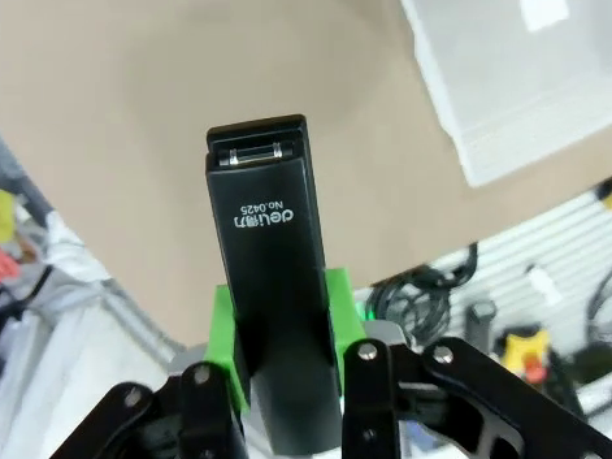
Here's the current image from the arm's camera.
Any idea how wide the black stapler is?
approx. 2.8 centimeters

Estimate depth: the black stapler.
approx. 13.1 centimeters

